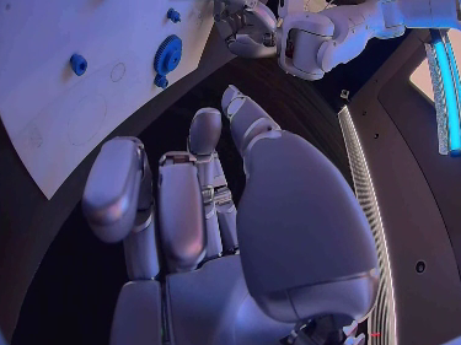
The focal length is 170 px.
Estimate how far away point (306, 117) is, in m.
1.78
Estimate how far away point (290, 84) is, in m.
1.98
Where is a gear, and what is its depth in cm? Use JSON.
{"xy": [169, 54], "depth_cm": 23.3}
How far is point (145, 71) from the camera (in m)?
0.22
